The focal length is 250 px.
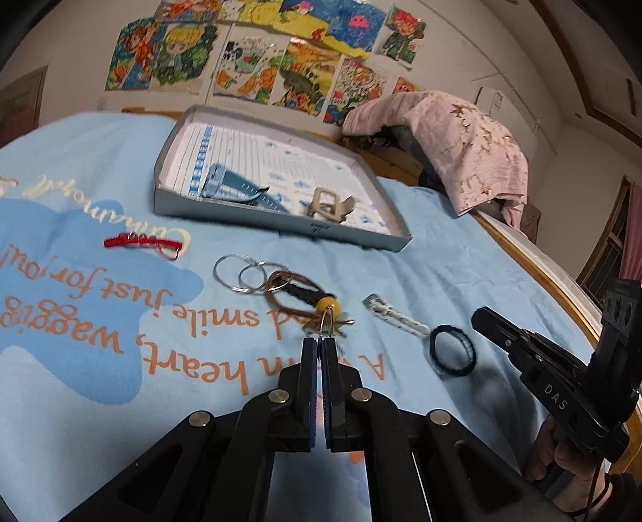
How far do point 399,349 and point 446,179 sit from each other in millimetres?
551

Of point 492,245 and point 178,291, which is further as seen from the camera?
point 492,245

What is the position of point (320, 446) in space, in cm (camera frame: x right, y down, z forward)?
(0.0, 8.8, 9.8)

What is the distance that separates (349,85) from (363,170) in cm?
88.5

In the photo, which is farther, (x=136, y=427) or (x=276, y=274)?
(x=276, y=274)

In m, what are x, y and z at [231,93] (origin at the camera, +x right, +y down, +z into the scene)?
(-0.393, -0.761, 0.912)

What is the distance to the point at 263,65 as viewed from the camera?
0.875 meters

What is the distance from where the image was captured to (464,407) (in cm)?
15.0

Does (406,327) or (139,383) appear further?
(406,327)

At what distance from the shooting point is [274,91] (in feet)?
3.175

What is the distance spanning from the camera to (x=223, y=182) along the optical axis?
256 millimetres

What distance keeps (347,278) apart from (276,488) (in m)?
0.201

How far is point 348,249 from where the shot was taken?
1.025 feet

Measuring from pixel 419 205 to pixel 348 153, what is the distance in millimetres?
186

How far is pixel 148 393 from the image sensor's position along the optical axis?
3.51 inches

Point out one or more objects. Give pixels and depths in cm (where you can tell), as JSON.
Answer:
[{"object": "thin silver ring", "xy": [329, 321]}, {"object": "tray", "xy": [280, 227], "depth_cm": 27.5}, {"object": "black hair tie", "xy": [451, 350]}]

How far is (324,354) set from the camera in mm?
105

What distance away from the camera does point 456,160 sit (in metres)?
0.571
